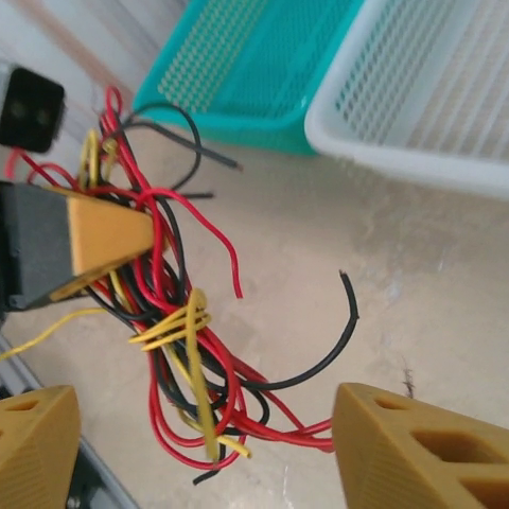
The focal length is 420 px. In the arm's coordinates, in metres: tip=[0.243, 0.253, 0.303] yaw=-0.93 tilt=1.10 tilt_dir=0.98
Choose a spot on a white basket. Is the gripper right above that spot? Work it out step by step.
White basket: at (429, 98)
Going straight down, the gripper lands at: (424, 466)
Gap right in the image ≈ 0.084 m
Gap up in the image ≈ 0.320 m
Image right, in the arm's axes = (cos(yaw), sin(yaw)) = (cos(-0.93), sin(-0.93)) = (0.598, -0.802)
Image up, in the arm's axes = (-sin(yaw), cos(yaw)) = (0.802, 0.598)
Move = gap right * image right + gap up * image up = 0.084 * (0.598, -0.802) + 0.320 * (0.802, 0.598) = (0.307, 0.124) m
Target = tip + move = (0.243, 0.253) + (0.307, 0.124) = (0.550, 0.377) m
Length of the move = sqrt(0.307^2 + 0.124^2) = 0.331 m
Lined up (within 0.02 m)? 0.331 >= 0.02, so no
